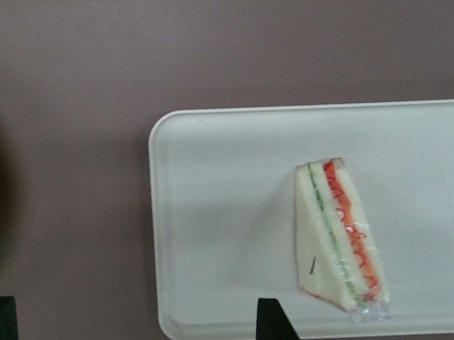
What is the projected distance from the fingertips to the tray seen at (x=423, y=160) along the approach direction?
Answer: 0.263m from the fingertips.
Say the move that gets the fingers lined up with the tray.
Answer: 0.277m right and 0.021m up in the gripper's own frame.
